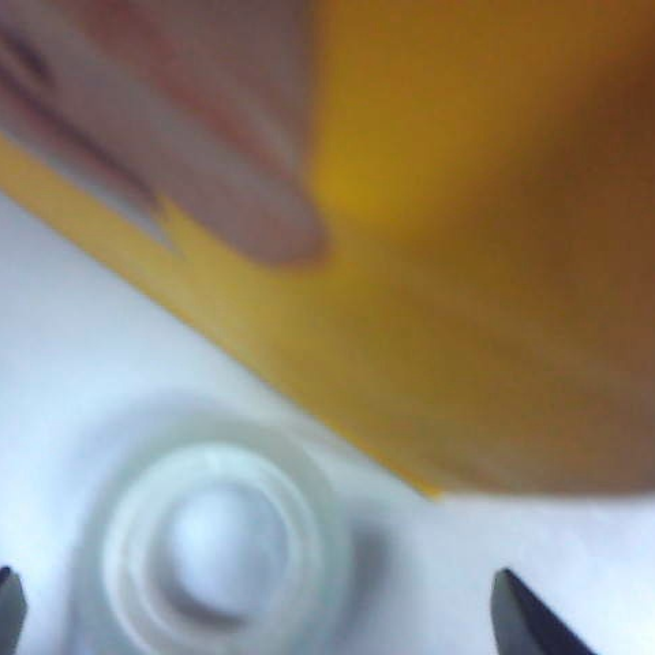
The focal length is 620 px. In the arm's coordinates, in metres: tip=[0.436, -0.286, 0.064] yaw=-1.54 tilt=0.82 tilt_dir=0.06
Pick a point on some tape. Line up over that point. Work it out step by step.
Tape: pixel (224, 546)
Going straight down, the gripper lands at: (270, 566)
Error right in the picture ≈ -0.009 m
Error up in the picture ≈ 0.003 m
Picture right, in the arm's axes = (cos(yaw), sin(yaw)) = (cos(-1.54), sin(-1.54)) = (0.031, -1.000)
Picture up, in the arm's axes = (-sin(yaw), cos(yaw)) = (1.000, 0.031)
Move = error right · picture right + error up · picture up = -0.009 · (0.031, -1.000) + 0.003 · (1.000, 0.031) = (0.003, 0.009) m
New position = tip + move = (0.436, -0.286) + (0.003, 0.009) = (0.439, -0.277) m
Distance to move = √(0.003² + 0.009²) = 0.009 m
Lined up to begin with (within 0.02 m)? 0.009 < 0.02, so yes
